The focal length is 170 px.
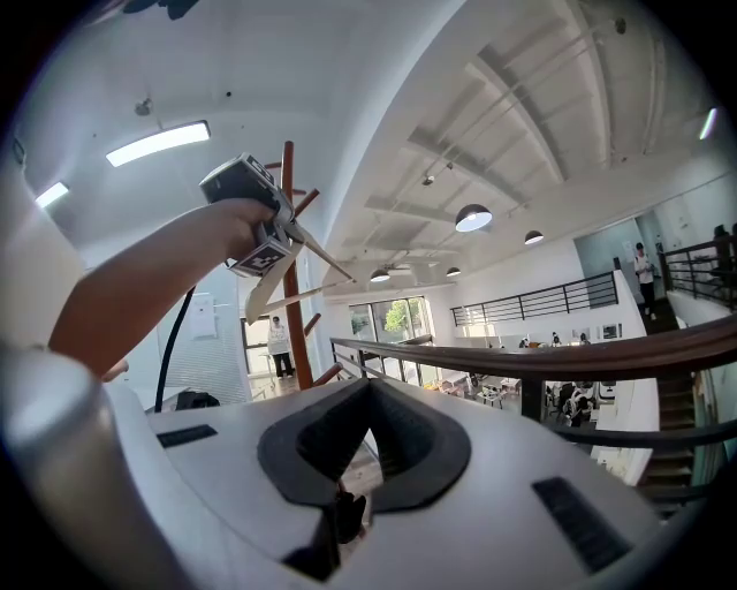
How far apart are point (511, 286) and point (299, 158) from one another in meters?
6.629

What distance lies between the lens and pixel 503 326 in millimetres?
5141

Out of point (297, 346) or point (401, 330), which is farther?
point (401, 330)

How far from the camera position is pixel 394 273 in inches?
212.07

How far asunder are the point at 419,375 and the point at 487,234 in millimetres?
5843

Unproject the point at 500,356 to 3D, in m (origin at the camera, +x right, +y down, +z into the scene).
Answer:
(0.383, 0.189, 0.429)

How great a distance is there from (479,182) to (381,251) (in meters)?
3.358

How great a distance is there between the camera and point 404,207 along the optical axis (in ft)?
12.310

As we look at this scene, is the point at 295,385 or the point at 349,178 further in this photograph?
the point at 295,385

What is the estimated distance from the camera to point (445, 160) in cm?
235.5

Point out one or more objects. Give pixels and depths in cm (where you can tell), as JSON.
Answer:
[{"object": "coat rack", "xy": [293, 288], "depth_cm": 35.6}, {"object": "hanger", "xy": [310, 256]}]

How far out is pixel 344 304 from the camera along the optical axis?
229.87 inches

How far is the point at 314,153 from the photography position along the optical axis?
2109 millimetres

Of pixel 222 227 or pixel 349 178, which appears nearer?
pixel 222 227

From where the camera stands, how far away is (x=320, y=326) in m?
2.171

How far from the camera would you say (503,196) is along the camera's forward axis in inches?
141.00

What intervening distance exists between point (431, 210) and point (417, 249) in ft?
5.254

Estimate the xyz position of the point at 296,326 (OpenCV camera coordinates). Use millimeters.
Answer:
(-155, 71, 345)
